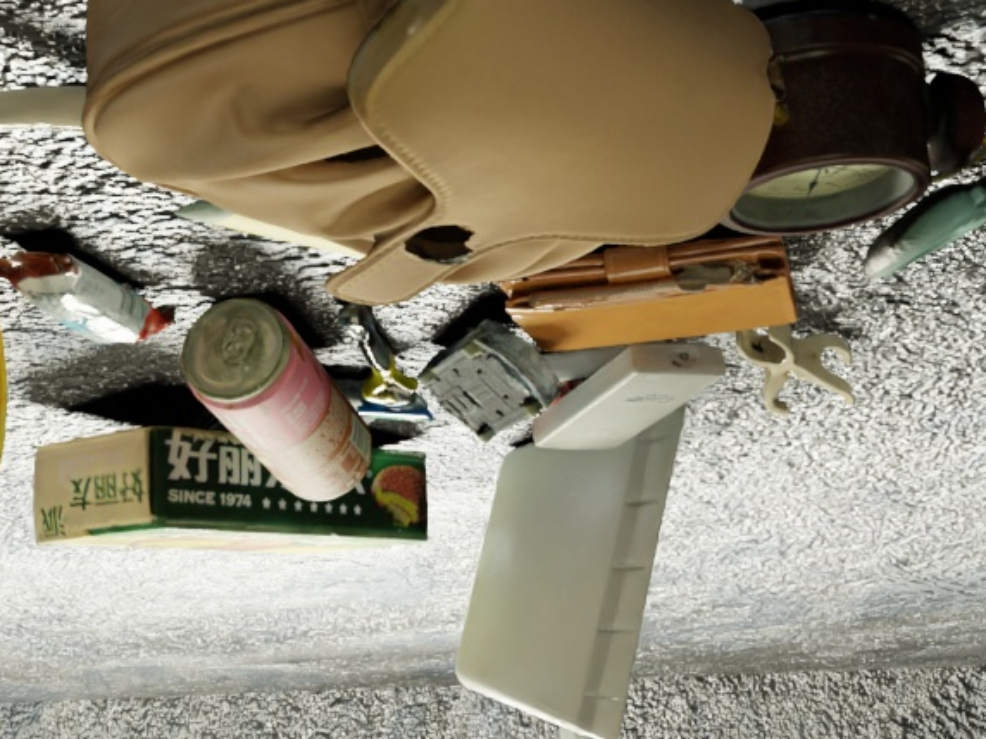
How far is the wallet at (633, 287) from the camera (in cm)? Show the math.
Edges: (507, 311), (792, 277)
Actual span parallel to the image plane ≈ 13.6 cm
Span in pixels = √((792 − 507)² + (311 − 277)²) = 287 px
Focal length ≈ 1580 px
Depth = focal length × actual span / span in pixels = 1580 × 13.6 / 287 = 74.9 cm
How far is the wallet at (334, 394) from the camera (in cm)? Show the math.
Edges: (208, 410), (360, 402)
Actual span parallel to the image plane ≈ 9.1 cm
Span in pixels = √((360 − 208)² + (410 − 402)²) = 152 px
Depth = focal length × actual span / span in pixels = 1580 × 9.1 / 152 = 94.6 cm
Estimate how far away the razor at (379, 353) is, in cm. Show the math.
Edges: (348, 304), (398, 421)
Actual span parallel to the image plane ≈ 6.8 cm
Span in pixels = √((398 − 348)² + (421 − 304)²) = 127 px
Depth = focal length × actual span / span in pixels = 1580 × 6.8 / 127 = 84.6 cm
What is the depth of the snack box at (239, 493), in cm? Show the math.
Edges: (33, 483), (426, 495)
Actual span parallel to the image plane ≈ 24.8 cm
Span in pixels = √((426 − 33)² + (495 − 483)²) = 393 px
Depth = focal length × actual span / span in pixels = 1580 × 24.8 / 393 = 99.7 cm
